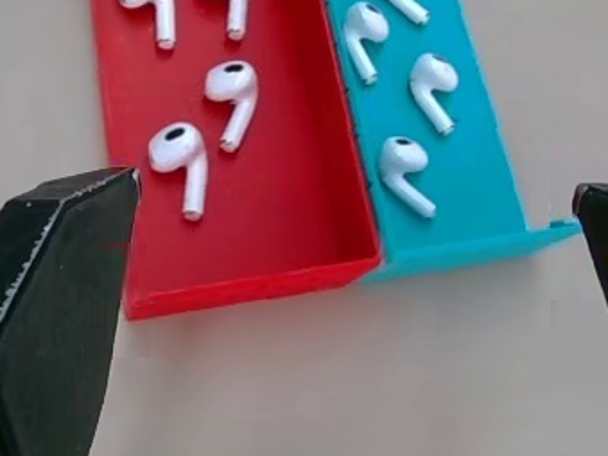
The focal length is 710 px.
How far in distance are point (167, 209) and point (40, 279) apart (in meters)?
0.159

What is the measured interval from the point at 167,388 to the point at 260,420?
0.096ft

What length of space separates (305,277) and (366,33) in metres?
0.105

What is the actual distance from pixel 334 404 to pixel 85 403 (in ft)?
0.494

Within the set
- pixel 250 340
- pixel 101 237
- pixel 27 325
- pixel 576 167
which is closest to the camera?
pixel 27 325

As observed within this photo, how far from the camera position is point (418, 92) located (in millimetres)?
264

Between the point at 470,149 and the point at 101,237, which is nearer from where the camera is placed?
the point at 101,237

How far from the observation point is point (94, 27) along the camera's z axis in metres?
0.240

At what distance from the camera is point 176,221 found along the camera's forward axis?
0.740 ft

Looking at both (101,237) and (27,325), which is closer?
(27,325)

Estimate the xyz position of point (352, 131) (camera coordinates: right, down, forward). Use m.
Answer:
(0.015, -0.031, 0.223)

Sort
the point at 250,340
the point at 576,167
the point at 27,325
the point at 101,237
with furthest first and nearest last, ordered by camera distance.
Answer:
the point at 576,167, the point at 250,340, the point at 101,237, the point at 27,325

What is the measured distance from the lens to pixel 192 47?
0.245m

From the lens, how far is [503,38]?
0.944 feet

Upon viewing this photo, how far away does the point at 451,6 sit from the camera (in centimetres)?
28.4

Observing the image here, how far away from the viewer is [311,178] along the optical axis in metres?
0.242

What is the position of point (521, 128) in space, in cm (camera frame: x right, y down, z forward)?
(8.5, -3.9, 27.6)

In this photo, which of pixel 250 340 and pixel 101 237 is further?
pixel 250 340

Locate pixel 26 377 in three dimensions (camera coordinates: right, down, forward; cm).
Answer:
(-2.5, 1.3, 6.6)

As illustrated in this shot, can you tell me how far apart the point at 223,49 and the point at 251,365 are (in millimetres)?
109

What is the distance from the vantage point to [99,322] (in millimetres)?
87

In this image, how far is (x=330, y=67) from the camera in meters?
0.230

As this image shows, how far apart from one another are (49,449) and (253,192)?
6.60 inches
